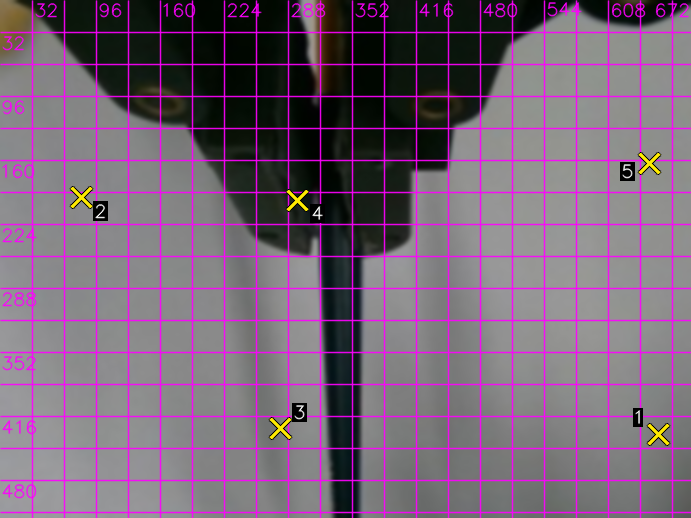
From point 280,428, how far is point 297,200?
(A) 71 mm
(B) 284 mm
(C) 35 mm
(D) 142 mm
D
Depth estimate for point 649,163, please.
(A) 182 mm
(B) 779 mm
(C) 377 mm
A
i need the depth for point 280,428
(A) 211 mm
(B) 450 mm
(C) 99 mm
A
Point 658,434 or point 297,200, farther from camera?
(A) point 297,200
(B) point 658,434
B
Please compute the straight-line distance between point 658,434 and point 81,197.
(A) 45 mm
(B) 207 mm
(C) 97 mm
B
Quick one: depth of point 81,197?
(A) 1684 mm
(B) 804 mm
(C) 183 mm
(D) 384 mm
C
